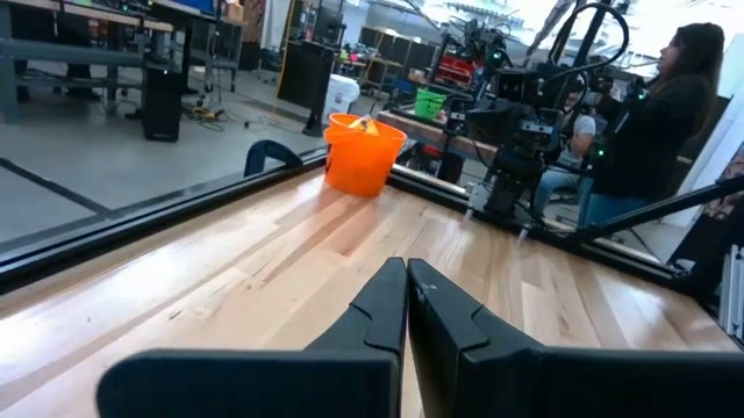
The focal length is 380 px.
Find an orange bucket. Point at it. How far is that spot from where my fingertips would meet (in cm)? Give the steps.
Where the fingertips would meet: pixel (409, 277), depth ≈ 11.0 cm
Orange bucket: pixel (363, 155), depth ≈ 64.2 cm
Ahead = object depth - fingertip depth = 64.2 - 11.0 = 53.2 cm
Right of the fingertips ≈ -2.9 cm
Down from the fingertips ≈ -11.6 cm
Total distance = √(ahead² + right² + down²) = √(53.2² + (-2.9)² + (-11.6)²) = 54.5 cm
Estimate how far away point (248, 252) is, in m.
0.42
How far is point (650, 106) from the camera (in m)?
1.62
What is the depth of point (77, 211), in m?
1.91
